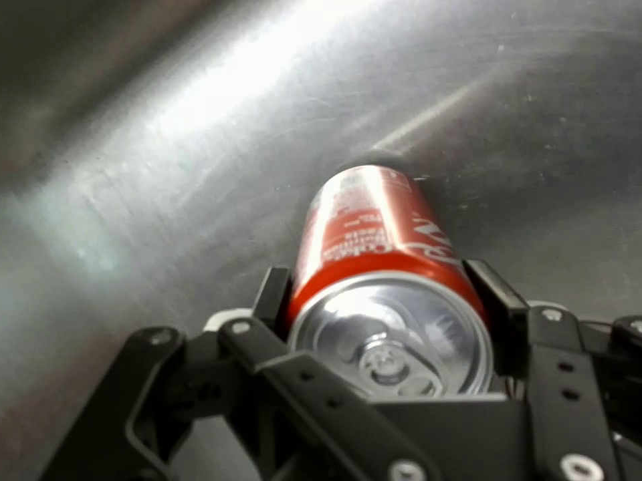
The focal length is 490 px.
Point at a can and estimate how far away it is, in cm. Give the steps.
Location: (385, 318)
Edges: (293, 283), (467, 278)
Size in the image = sqrt((467 - 293)^2 + (283 - 278)^2) = 174 px
Physical size ≈ 4.9 cm
Depth = focal length * physical size / size in the image = 490 * 4.9 / 174 = 13.8 cm
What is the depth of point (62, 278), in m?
0.245
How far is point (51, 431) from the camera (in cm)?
20.7
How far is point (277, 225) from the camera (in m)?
0.240
